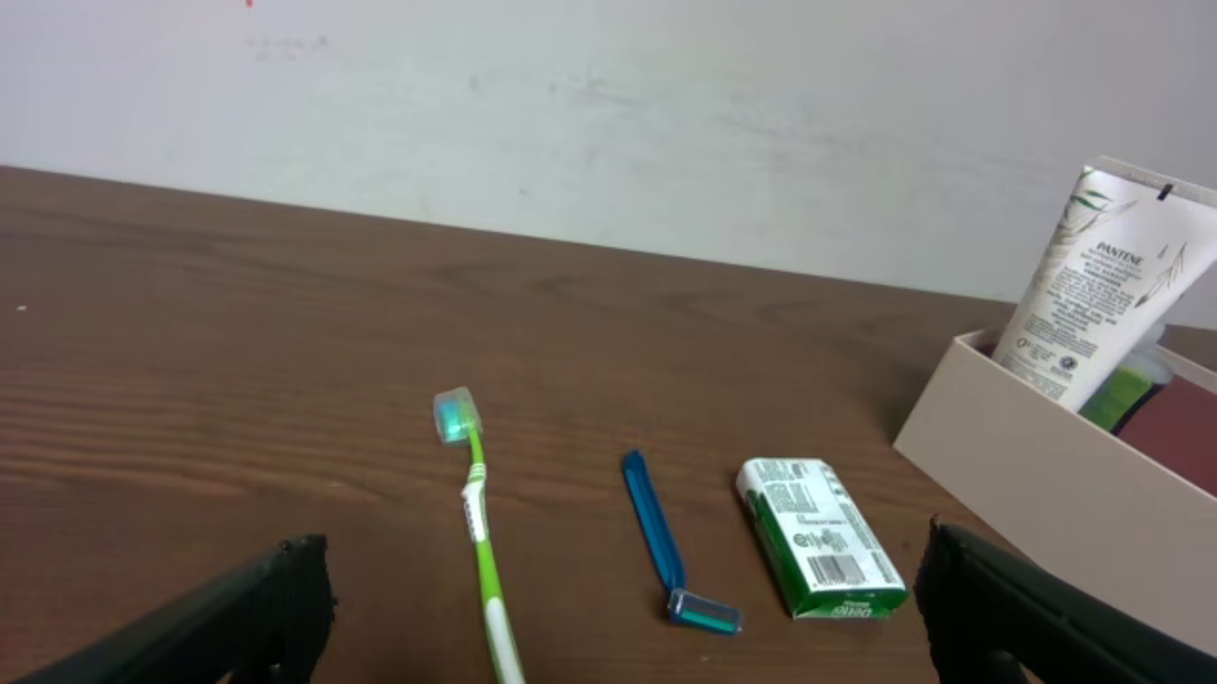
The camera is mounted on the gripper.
If the tube were pushed to the left in the image, would it end up nearer the photo's centre?
=> yes
If the tube were pushed sideways toward the image's middle, would it go left or right?
=> left
